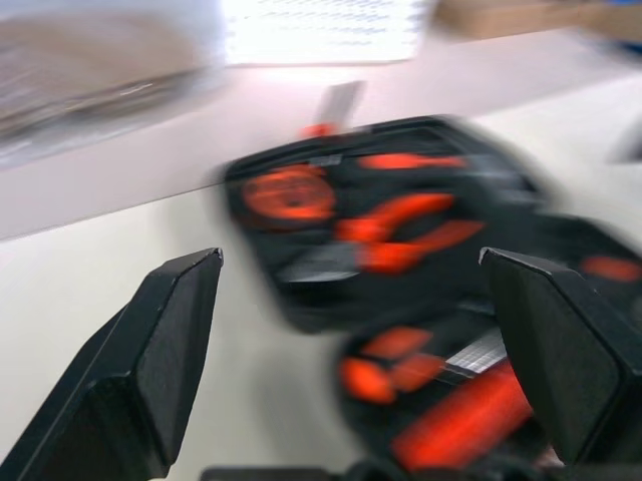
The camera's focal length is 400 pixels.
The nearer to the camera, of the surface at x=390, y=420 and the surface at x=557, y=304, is the surface at x=557, y=304.
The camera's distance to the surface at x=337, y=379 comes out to 17 centimetres.
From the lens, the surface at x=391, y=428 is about 15 centimetres away.
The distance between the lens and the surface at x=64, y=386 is 6 centimetres.
